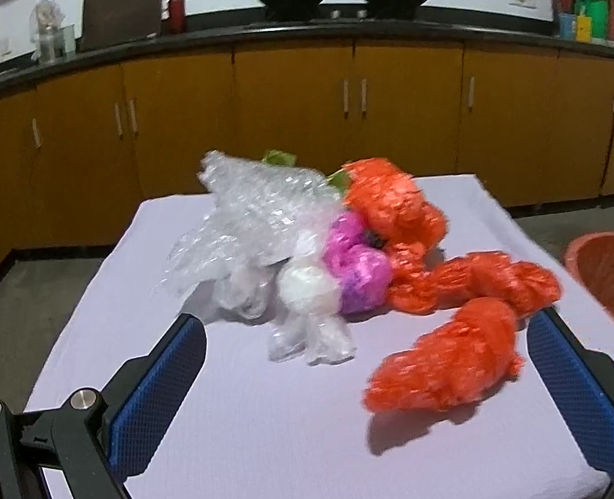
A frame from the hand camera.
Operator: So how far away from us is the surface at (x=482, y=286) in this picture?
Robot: 32.7 cm.
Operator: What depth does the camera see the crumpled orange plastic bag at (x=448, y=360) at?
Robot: 23.8 cm.
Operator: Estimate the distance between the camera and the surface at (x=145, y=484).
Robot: 22.3 cm.
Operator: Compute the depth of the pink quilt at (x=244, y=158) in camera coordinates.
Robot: Can't see any pink quilt.
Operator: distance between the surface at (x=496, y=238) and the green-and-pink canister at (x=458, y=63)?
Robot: No green-and-pink canister in this image.
